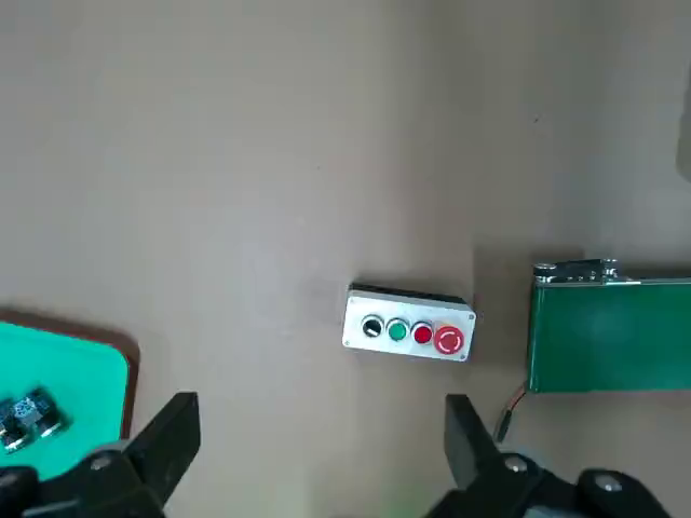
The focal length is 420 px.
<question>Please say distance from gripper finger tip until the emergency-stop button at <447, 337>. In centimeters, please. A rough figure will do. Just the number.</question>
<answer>41</answer>
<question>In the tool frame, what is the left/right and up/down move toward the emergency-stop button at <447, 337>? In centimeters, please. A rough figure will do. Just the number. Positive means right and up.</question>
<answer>13, -9</answer>
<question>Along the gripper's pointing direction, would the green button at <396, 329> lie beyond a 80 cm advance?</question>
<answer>nope</answer>
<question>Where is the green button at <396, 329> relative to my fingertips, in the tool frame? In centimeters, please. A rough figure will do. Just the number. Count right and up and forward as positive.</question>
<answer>7, -8, 38</answer>
